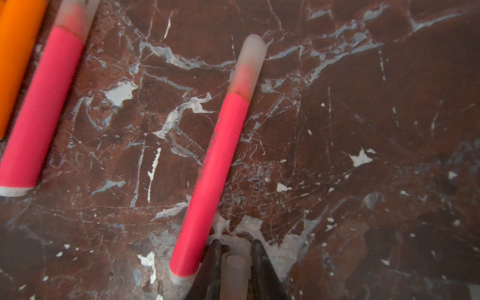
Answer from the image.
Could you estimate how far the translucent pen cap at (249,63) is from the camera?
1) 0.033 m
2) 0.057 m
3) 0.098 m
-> 3) 0.098 m
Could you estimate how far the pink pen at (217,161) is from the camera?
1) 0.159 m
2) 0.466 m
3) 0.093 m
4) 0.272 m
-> 3) 0.093 m
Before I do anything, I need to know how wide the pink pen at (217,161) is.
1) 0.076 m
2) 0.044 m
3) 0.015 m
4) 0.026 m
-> 3) 0.015 m
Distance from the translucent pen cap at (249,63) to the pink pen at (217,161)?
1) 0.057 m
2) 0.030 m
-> 1) 0.057 m
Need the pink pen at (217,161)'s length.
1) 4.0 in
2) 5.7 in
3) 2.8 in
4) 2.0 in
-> 2) 5.7 in
